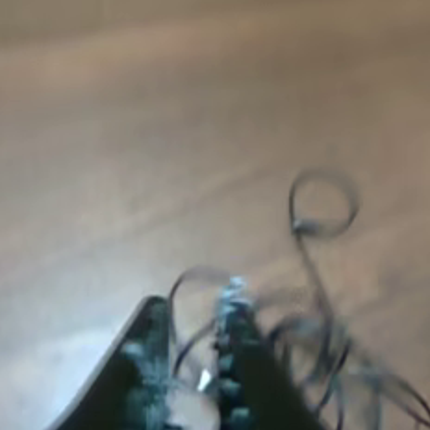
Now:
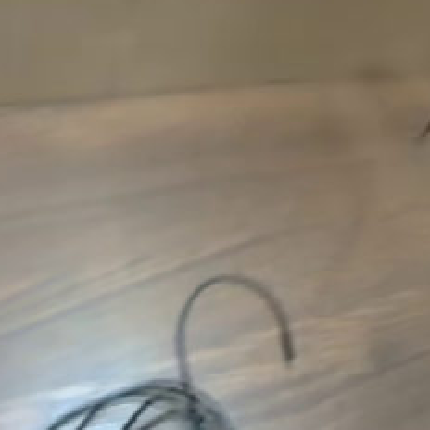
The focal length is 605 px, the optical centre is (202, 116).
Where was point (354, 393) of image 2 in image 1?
[365, 321]
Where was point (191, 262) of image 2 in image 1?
[192, 199]
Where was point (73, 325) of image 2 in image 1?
[74, 274]
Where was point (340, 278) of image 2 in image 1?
[346, 206]
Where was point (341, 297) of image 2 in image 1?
[349, 225]
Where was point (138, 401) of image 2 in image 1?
hidden
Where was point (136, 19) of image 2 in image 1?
out of view
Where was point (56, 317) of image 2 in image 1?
[56, 267]
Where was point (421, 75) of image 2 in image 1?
out of view
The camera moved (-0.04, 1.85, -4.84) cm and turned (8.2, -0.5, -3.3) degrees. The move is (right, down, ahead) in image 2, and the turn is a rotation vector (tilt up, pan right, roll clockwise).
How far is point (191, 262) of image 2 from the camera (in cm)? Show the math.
Match in image 1: (192, 199)
Lens distortion: small
Corrected for the turn = (192, 199) rotated by (-8.2, 0.5, 3.3) degrees = (190, 289)
Shift in y = 289 - 262 = 27 px
Pixels from centre = 289 - 116 = 173 px
Depth = (focal length * move down - pixels from centre * move ahead) / shift = (605 * 1.85 - 173 * (-4.84)) / 27 = (1119.25 - (-837.32)) / 27 = 1956.57 / 27 = 72.5 cm
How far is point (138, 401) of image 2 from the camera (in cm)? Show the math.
Match in image 1: hidden, so can't triangulate
Depth by eye: about 60.8 cm
